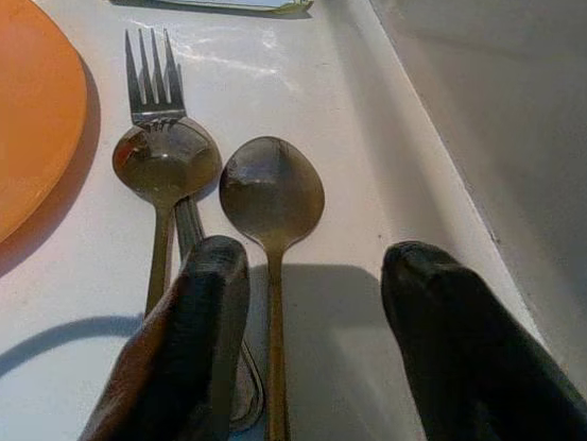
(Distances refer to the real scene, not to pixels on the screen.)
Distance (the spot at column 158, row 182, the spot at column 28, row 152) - 4.8 cm.
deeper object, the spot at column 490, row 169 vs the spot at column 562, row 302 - The spot at column 490, row 169.
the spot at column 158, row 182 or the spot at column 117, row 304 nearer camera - The spot at column 117, row 304.
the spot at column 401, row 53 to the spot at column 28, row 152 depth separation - 4.7 cm.
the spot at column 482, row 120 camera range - 14.6 cm.
